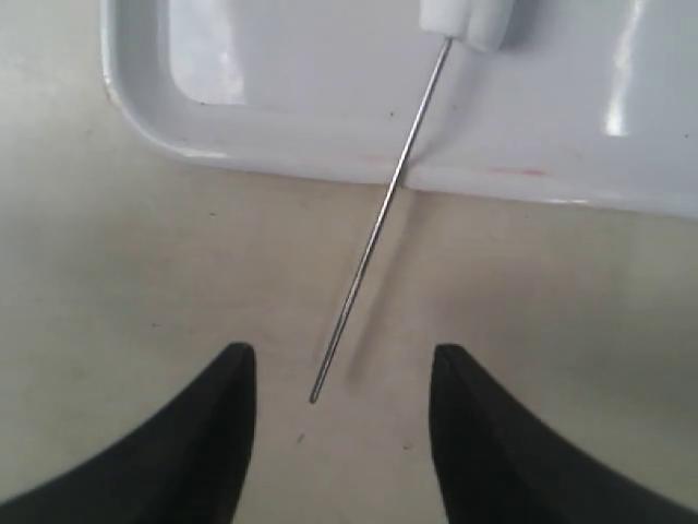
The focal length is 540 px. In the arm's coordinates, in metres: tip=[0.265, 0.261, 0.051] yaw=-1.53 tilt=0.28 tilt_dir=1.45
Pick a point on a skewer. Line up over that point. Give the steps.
Skewer: at (369, 251)
Where the gripper would land: (395, 279)
Offset right in the picture ≈ -0.009 m
Offset up in the picture ≈ 0.009 m
Picture right, in the arm's axes = (cos(yaw), sin(yaw)) = (cos(-1.53), sin(-1.53)) = (0.041, -0.999)
Picture up, in the arm's axes = (-sin(yaw), cos(yaw)) = (0.999, 0.041)
Move = offset right · picture right + offset up · picture up = -0.009 · (0.041, -0.999) + 0.009 · (0.999, 0.041) = (0.009, 0.009) m
New position = tip + move = (0.265, 0.261) + (0.009, 0.009) = (0.274, 0.270) m
Distance to move = √(0.009² + 0.009²) = 0.013 m
Lined up already (within 0.02 m)? 0.013 < 0.02, so yes
